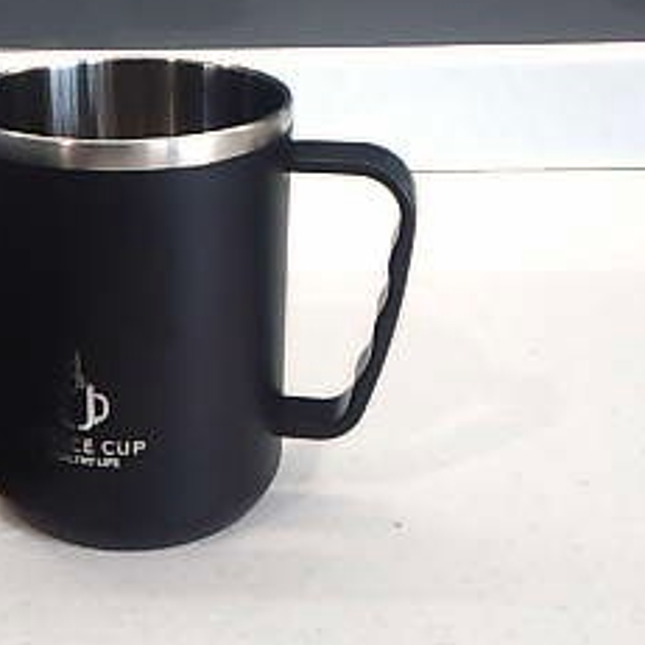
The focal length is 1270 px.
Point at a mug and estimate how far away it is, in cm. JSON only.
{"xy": [124, 182], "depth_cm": 28.1}
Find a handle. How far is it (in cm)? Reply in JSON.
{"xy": [322, 420], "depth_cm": 33.0}
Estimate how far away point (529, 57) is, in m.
0.585
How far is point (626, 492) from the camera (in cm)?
34.6
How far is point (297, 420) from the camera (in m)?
0.331
